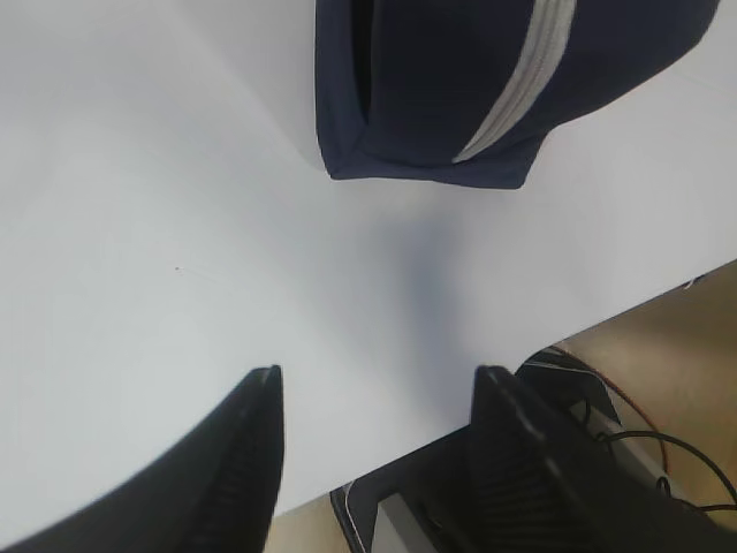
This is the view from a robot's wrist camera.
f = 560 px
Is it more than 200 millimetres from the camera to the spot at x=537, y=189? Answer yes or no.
Yes.

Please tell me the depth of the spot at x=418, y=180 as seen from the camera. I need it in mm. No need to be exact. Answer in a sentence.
The spot at x=418, y=180 appears at a camera distance of 401 millimetres.

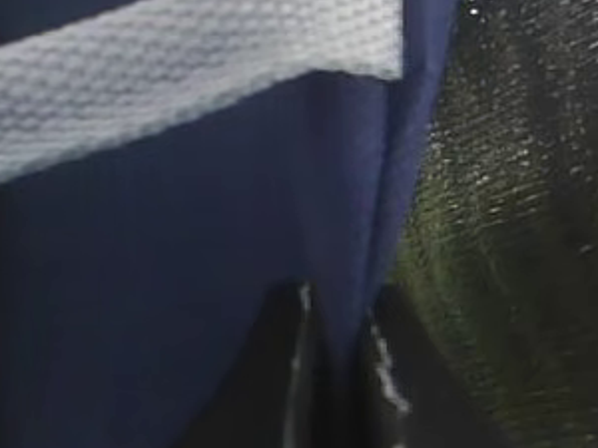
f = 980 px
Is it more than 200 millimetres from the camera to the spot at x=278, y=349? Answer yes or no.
No.

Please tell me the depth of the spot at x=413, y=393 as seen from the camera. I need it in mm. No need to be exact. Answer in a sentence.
The spot at x=413, y=393 appears at a camera distance of 94 millimetres.

